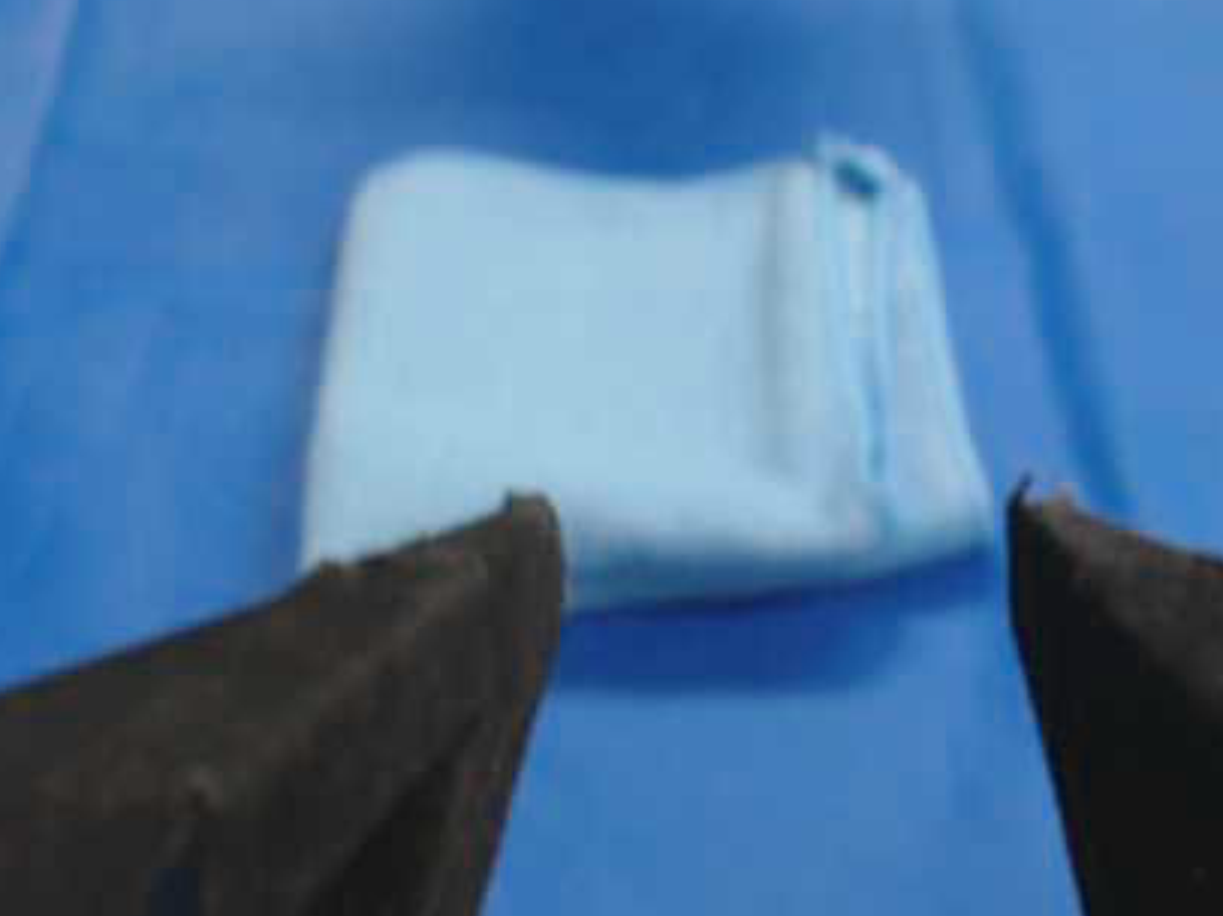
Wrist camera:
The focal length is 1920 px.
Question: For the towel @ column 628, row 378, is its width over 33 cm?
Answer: No

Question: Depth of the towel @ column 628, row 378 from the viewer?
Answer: 46.0 cm

